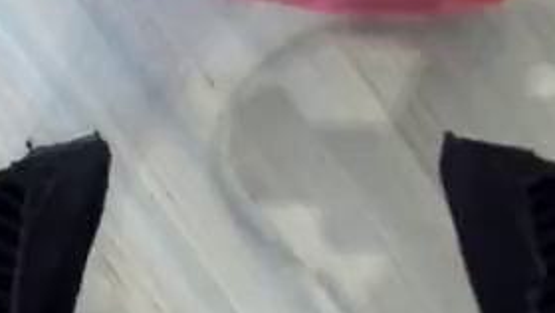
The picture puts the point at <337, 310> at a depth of 44.9 cm.
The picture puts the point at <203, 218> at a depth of 44.7 cm.
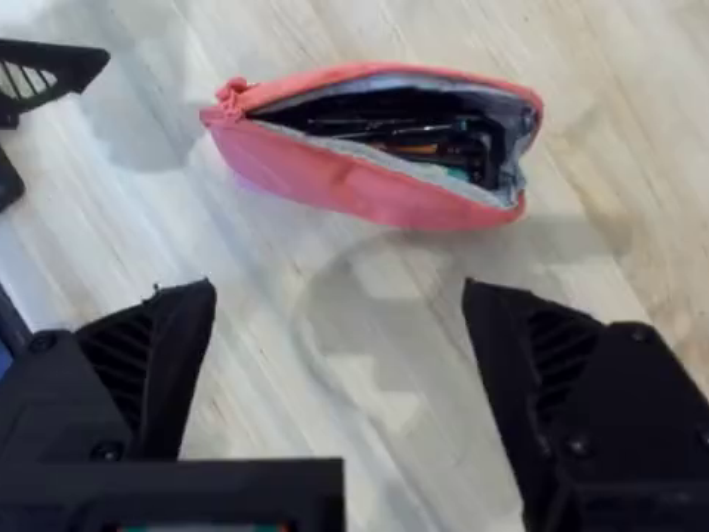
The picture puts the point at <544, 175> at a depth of 40.5 cm.
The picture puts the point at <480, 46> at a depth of 40.0 cm.
